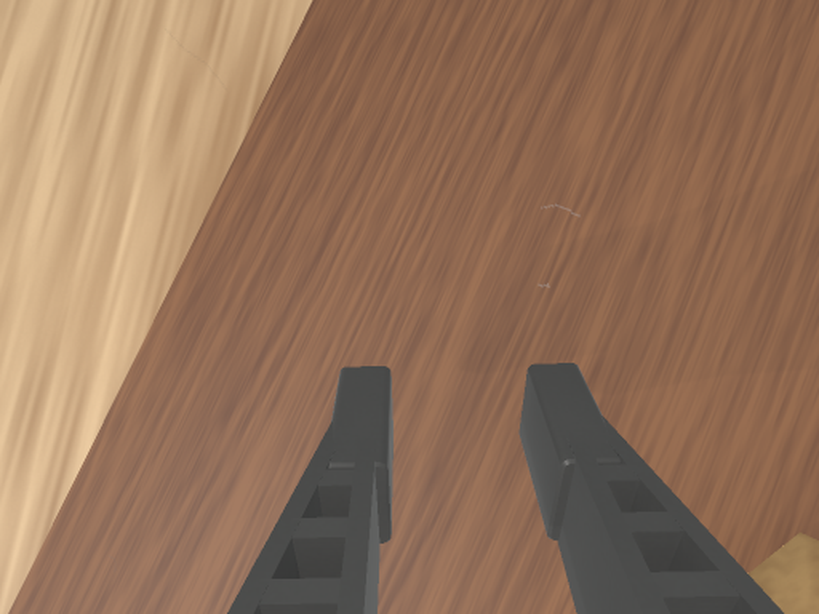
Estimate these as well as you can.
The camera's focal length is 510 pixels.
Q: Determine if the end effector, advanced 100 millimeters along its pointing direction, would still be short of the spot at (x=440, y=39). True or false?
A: false
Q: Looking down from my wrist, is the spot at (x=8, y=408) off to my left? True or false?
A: true
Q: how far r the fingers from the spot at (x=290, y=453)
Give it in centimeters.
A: 4.6
